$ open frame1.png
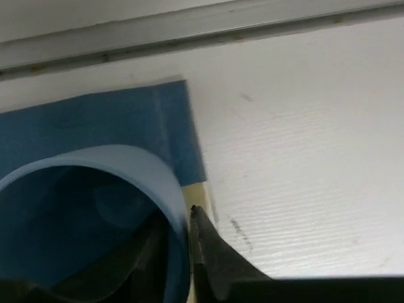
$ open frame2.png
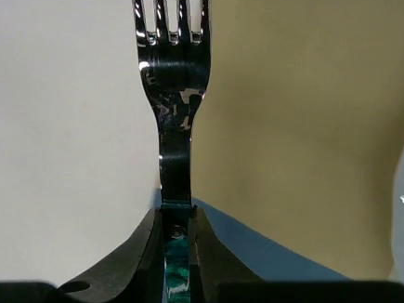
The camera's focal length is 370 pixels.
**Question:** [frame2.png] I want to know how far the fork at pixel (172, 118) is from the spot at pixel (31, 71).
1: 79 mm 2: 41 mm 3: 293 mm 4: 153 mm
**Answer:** 3

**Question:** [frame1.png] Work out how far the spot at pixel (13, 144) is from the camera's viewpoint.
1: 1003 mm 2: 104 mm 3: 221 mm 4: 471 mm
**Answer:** 3

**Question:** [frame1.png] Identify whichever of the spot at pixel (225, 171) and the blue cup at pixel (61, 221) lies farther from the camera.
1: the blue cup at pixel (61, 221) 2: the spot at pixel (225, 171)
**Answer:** 2

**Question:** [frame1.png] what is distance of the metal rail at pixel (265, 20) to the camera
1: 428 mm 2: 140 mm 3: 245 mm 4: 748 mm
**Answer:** 3

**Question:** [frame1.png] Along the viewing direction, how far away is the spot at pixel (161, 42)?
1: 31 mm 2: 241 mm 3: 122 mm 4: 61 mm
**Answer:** 2

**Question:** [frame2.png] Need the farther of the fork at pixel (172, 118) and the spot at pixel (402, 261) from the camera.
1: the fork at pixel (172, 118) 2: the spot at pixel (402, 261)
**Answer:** 2

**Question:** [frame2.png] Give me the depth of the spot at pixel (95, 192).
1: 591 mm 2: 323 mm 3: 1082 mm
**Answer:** 2

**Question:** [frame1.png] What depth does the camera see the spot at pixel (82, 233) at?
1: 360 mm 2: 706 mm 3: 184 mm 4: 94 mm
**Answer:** 3

